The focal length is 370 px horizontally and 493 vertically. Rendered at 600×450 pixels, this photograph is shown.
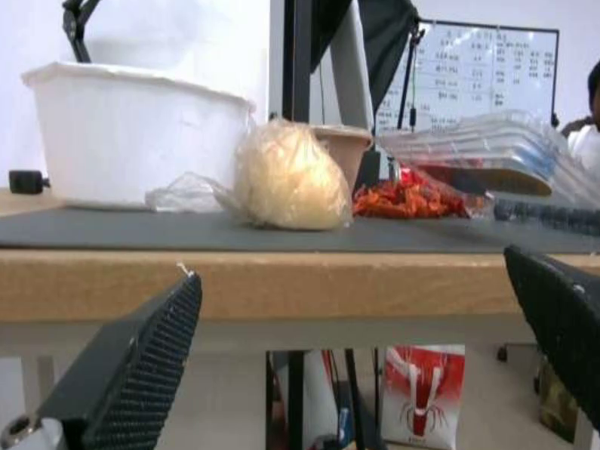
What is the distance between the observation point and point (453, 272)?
17.5cm

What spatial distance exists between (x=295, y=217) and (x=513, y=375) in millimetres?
2140

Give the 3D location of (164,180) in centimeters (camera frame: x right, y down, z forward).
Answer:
(-11.9, -2.9, 33.3)

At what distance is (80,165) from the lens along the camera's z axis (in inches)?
12.71

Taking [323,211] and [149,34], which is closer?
[323,211]

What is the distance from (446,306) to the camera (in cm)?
17.5

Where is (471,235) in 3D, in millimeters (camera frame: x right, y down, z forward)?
(124, 6, 256)

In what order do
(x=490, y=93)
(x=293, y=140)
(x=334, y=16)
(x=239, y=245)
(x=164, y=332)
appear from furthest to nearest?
1. (x=490, y=93)
2. (x=334, y=16)
3. (x=293, y=140)
4. (x=239, y=245)
5. (x=164, y=332)

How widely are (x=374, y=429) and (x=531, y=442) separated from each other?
0.665 m

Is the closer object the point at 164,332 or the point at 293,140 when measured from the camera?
the point at 164,332

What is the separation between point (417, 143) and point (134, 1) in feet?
2.229

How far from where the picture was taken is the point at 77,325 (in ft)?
0.541

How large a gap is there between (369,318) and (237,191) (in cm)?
12.0

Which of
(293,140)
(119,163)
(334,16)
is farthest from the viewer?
(334,16)

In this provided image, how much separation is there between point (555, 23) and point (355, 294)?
11.027ft

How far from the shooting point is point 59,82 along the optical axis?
0.309 meters

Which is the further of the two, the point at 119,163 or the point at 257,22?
the point at 257,22

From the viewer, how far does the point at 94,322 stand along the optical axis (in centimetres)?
16.4

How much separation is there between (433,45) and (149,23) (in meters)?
2.335

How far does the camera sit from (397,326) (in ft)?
0.592

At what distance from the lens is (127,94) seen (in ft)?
1.007

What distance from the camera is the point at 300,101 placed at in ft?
3.055

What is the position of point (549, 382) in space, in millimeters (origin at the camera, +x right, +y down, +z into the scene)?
(1081, 512, 1502)
